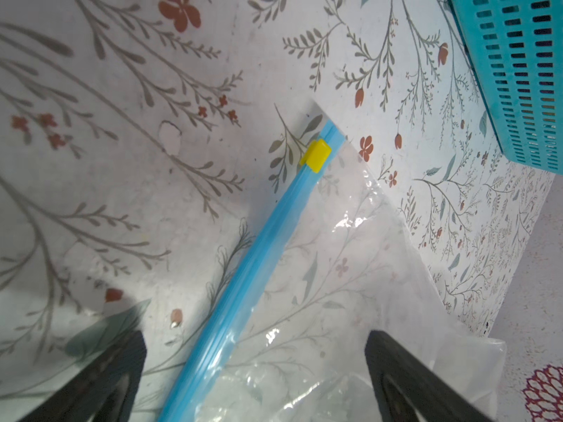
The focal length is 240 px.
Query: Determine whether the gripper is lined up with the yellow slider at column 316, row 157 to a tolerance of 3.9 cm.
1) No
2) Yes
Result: 1) No
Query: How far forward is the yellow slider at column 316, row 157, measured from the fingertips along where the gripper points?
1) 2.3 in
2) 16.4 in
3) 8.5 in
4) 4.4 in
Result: 1) 2.3 in
